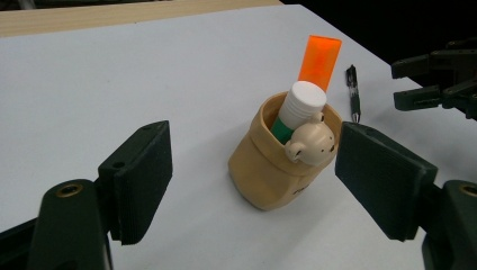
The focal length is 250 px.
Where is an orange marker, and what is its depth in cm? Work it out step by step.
Position in the image: (323, 46)
Edge pixels: (304, 58), (334, 65)
Apparent size = sqrt((334 - 304)^2 + (65 - 58)^2) = 31 px
Real size ≈ 2.3 cm
Distance from the camera = focal length * real size / apparent size = 250 * 2.3 / 31 = 18.5 cm
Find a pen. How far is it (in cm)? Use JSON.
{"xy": [351, 81], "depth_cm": 38.4}
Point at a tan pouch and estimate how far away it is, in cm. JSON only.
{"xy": [272, 179], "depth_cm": 18.7}
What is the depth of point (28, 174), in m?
0.191
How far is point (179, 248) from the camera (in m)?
0.184
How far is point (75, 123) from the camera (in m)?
0.230
